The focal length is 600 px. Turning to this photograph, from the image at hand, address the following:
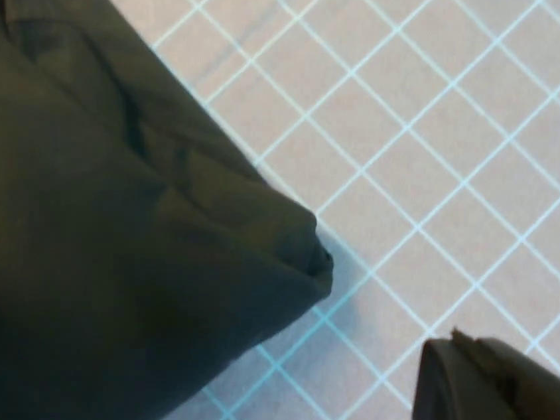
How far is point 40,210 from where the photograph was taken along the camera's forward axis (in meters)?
0.32

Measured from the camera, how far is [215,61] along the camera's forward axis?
369 mm

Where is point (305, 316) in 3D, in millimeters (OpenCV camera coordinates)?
(15, 63, 354)

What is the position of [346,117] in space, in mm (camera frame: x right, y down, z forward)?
(40, -56, 373)

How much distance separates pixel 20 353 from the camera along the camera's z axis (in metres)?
0.31

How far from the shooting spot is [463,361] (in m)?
0.10

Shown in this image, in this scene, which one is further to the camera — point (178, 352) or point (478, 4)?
point (478, 4)

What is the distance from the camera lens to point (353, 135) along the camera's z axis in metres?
0.37

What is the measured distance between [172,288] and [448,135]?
193mm

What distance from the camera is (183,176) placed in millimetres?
339

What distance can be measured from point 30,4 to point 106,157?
0.11 metres

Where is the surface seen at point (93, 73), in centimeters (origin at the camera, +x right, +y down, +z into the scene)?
(-10.8, -7.9, 34.7)

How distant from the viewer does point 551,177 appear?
1.247ft

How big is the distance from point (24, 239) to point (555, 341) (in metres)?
0.31

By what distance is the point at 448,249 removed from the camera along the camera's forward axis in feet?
1.21

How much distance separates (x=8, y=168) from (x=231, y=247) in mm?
129

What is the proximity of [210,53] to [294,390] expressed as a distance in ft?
0.68

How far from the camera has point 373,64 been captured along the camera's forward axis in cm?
37.9

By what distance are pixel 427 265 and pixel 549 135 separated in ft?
0.37
